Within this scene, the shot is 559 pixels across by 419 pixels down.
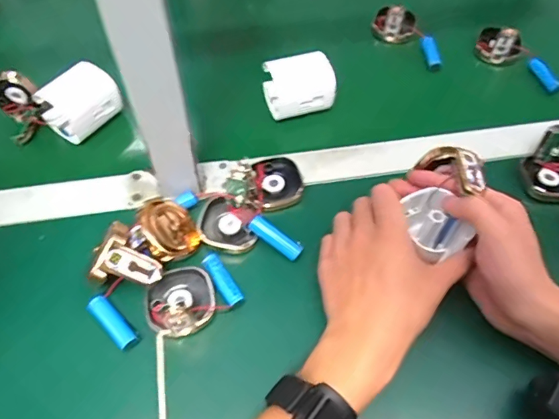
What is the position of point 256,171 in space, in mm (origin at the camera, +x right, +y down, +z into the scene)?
(-22, -36, 447)

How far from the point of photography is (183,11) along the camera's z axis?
2.453ft

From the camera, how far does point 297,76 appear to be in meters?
0.477

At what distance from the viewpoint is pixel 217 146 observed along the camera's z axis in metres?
0.829

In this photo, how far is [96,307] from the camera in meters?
0.371

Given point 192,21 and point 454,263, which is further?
point 192,21

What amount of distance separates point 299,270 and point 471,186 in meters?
0.156

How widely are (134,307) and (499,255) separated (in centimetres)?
28.1

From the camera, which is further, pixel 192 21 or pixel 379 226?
pixel 192 21

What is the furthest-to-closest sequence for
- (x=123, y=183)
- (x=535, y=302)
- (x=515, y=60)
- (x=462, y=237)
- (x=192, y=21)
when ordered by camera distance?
(x=192, y=21), (x=515, y=60), (x=123, y=183), (x=462, y=237), (x=535, y=302)

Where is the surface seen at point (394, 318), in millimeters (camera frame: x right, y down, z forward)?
(80, 76, 325)

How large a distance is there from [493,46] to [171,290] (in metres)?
0.462

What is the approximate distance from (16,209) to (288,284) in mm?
263

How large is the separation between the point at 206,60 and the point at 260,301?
51.5 cm

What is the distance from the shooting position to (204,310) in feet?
1.192

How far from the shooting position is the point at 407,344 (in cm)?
32.1

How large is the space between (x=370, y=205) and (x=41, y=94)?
326mm

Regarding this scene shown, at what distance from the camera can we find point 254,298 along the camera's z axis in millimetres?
397

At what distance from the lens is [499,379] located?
0.360 m

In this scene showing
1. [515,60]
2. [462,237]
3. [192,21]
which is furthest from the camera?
[192,21]

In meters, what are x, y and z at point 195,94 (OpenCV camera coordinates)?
(-0.146, -0.201, 0.808)

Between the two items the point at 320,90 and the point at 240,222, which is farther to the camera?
the point at 320,90

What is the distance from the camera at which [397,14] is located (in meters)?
0.555
